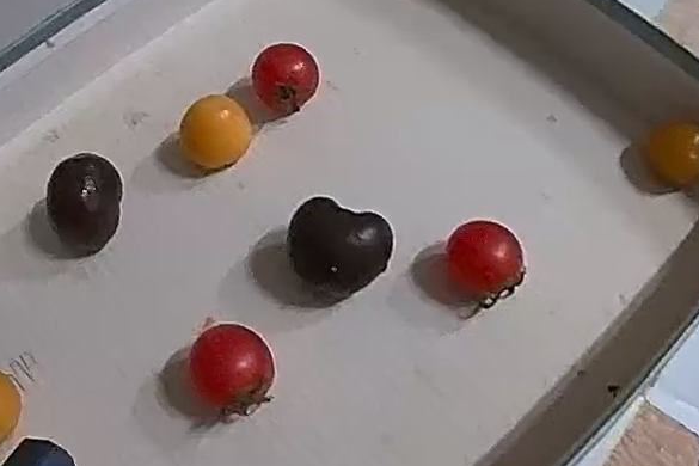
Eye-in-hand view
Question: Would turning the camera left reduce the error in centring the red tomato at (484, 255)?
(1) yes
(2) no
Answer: 2

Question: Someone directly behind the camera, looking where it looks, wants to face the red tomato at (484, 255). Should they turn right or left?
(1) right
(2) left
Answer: 1

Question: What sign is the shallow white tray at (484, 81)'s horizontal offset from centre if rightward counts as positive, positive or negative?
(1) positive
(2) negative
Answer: 1

